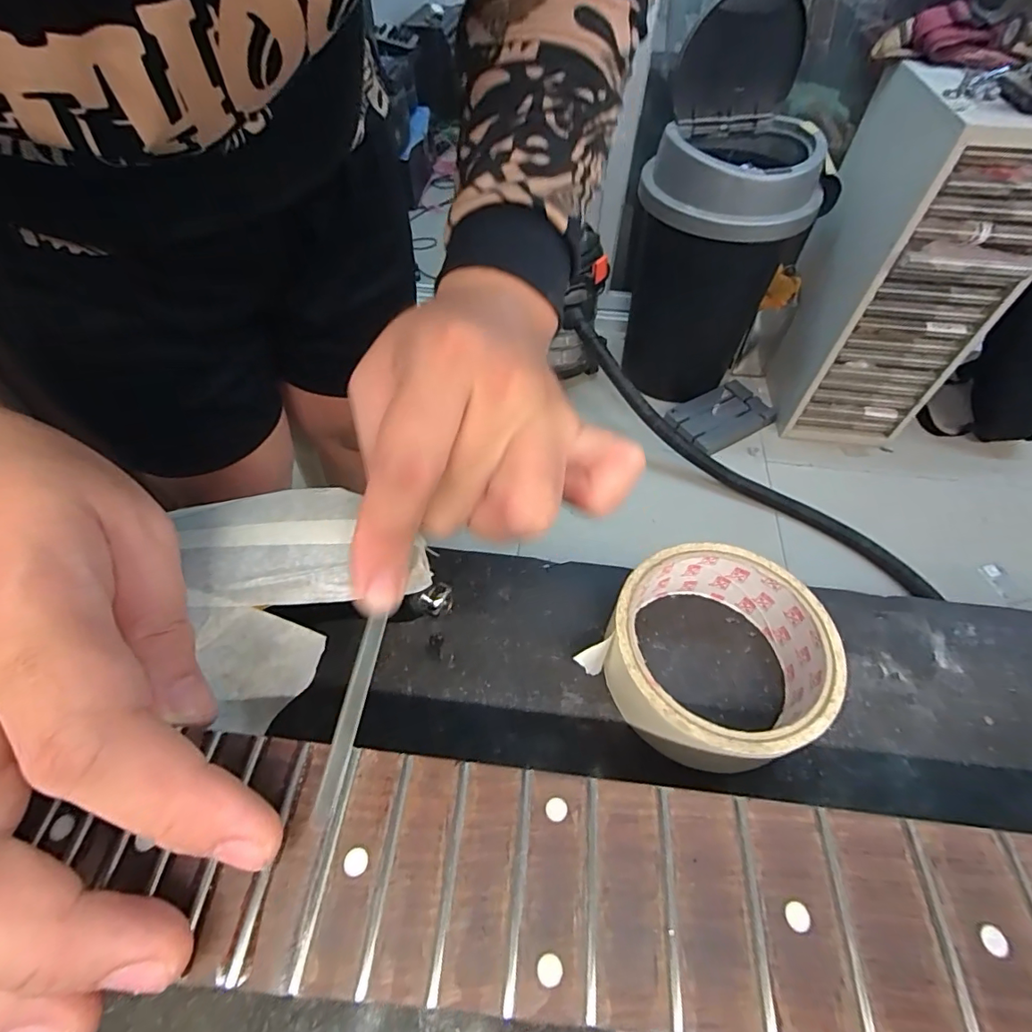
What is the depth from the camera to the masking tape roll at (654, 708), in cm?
22.3
